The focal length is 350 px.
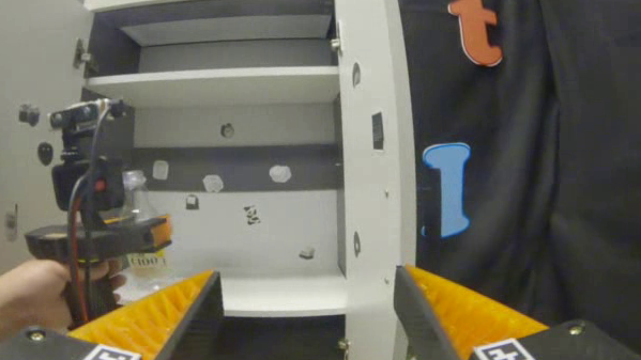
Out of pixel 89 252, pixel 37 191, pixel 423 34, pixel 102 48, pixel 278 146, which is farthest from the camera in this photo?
pixel 423 34

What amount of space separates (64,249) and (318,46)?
75.6 cm

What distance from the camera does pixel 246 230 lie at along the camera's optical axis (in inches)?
31.01

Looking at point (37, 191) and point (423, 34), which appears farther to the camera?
point (423, 34)

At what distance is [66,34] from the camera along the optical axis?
0.39 m

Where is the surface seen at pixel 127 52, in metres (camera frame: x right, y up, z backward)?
(-0.452, 0.324, -0.656)

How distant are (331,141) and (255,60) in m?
0.29

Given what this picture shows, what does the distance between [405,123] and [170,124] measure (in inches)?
25.14

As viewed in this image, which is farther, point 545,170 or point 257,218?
point 545,170

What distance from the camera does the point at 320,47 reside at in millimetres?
788

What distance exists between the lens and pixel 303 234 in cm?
80.3

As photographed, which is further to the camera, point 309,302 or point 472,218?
point 472,218

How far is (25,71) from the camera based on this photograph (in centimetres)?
30.8

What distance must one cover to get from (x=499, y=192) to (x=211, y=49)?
37.20 inches

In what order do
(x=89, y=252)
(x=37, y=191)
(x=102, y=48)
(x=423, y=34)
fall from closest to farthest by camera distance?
(x=89, y=252), (x=37, y=191), (x=102, y=48), (x=423, y=34)

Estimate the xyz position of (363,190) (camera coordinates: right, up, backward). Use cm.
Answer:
(5.2, -1.5, -41.2)

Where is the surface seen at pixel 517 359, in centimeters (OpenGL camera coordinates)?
(5.3, -5.7, -6.9)

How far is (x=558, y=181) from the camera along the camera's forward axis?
95.5 cm

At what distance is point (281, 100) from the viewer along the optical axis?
29.17 inches

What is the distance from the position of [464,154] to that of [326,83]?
54.7 cm

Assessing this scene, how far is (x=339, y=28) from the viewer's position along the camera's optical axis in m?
0.49

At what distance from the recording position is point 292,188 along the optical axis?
792mm

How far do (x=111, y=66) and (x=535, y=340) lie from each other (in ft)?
2.54
